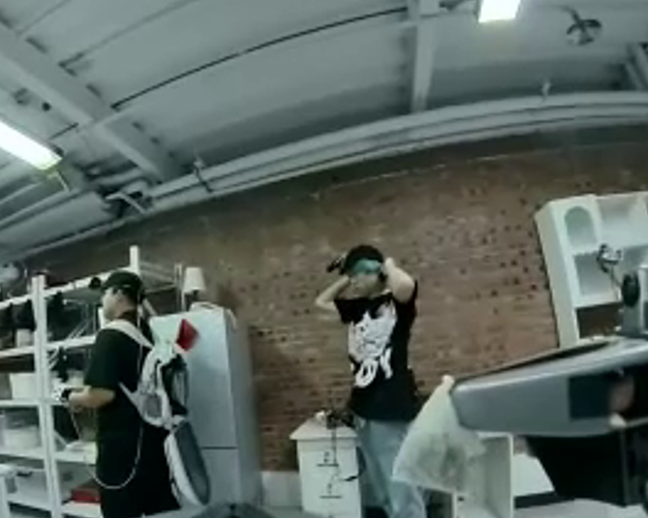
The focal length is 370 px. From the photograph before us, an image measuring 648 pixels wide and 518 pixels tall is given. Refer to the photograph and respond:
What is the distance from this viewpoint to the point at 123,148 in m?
2.278

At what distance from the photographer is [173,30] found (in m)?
1.755

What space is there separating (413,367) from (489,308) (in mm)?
649

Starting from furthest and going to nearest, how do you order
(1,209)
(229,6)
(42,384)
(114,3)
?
(1,209)
(42,384)
(229,6)
(114,3)

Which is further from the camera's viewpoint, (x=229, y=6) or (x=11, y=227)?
(x=11, y=227)

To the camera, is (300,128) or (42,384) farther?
(300,128)

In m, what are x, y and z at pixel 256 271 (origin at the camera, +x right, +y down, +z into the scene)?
(-0.503, 0.087, 2.769)

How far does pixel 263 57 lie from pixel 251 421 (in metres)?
2.343

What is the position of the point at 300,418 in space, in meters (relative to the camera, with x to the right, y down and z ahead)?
(-0.132, 1.135, 2.495)

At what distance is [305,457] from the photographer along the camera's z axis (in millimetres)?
1926

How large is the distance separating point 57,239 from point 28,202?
2.286ft

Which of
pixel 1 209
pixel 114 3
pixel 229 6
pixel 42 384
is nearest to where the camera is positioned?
pixel 114 3

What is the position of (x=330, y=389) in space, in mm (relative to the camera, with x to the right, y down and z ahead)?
(67, 903, 2515)

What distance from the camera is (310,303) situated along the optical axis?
266.8cm

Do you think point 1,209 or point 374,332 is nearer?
point 374,332

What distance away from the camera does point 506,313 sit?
249.2cm

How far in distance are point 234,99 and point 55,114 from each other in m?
1.215

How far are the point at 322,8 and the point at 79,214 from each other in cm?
245.2

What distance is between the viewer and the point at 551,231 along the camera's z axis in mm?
2365

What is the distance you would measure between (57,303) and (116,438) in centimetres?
154.8

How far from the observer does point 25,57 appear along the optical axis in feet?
4.595

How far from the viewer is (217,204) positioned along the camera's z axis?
2.940 metres

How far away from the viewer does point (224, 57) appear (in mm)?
2062
